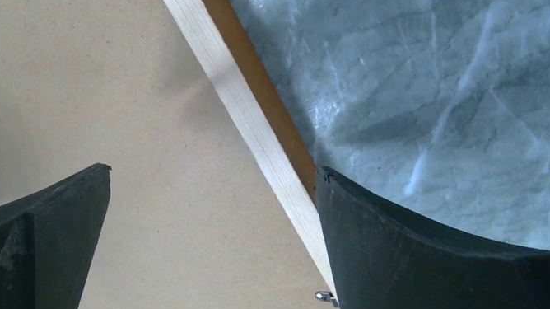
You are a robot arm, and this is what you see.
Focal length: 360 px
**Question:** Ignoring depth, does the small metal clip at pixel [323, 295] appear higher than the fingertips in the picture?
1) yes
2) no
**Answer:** 2

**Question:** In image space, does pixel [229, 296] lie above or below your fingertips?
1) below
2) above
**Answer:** 1

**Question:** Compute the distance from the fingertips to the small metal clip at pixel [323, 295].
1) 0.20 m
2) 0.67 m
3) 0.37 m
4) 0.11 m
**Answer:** 4

